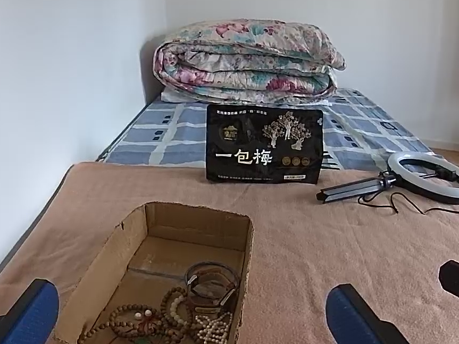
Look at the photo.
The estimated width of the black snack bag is 14.8 cm.
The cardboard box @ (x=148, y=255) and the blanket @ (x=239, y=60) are 95.0 cm apart.
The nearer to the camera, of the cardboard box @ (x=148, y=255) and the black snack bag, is the cardboard box.
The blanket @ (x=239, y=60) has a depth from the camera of 116.8 cm.
